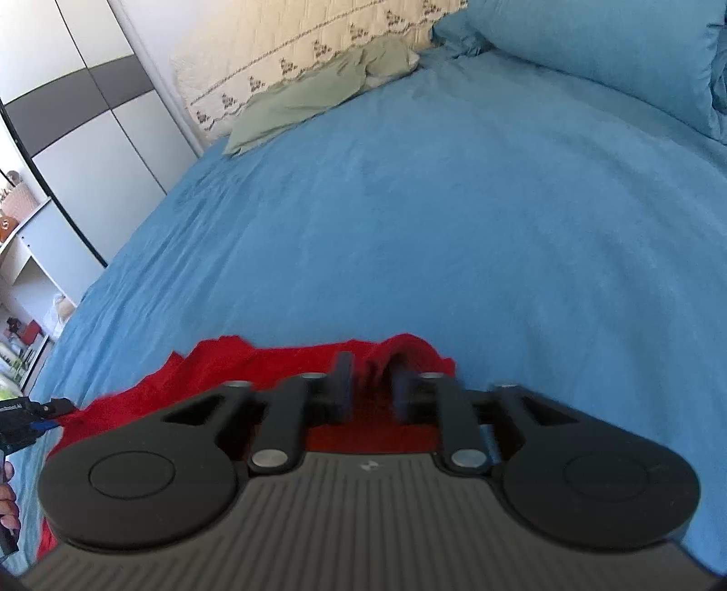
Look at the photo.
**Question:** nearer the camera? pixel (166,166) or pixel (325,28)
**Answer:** pixel (325,28)

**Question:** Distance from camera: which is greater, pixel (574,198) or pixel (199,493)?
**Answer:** pixel (574,198)

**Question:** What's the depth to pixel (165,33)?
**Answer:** 977 mm

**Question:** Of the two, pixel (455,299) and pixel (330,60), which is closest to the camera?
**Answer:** pixel (455,299)

